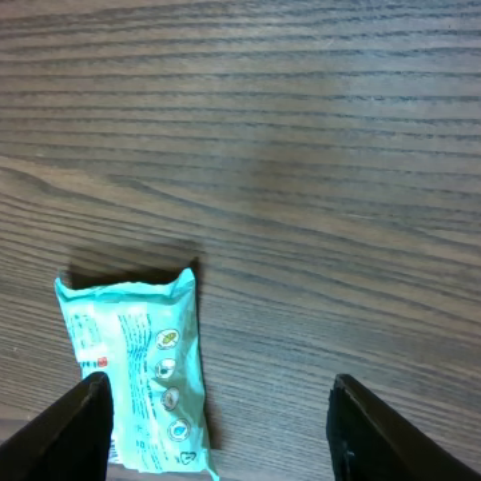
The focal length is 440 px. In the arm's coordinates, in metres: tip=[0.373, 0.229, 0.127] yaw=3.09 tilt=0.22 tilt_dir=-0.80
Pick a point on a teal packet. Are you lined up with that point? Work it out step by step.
Teal packet: at (131, 321)
Where the gripper would land: (261, 235)
Offset right in the picture ≈ -0.063 m
Offset up in the picture ≈ -0.041 m
Picture right, in the arm's axes = (cos(yaw), sin(yaw)) = (cos(3.09), sin(3.09)) = (-0.999, 0.052)
Picture up, in the arm's axes = (-sin(yaw), cos(yaw)) = (-0.052, -0.999)
Move = offset right × picture right + offset up × picture up = -0.063 × (-0.999, 0.052) + (-0.041) × (-0.052, -0.999) = (0.065, 0.038) m
New position = tip + move = (0.373, 0.229) + (0.065, 0.038) = (0.438, 0.267) m
Distance to move = √(0.065² + 0.038²) = 0.075 m
Lined up (within 0.02 m)? 0.075 ≥ 0.02, so no
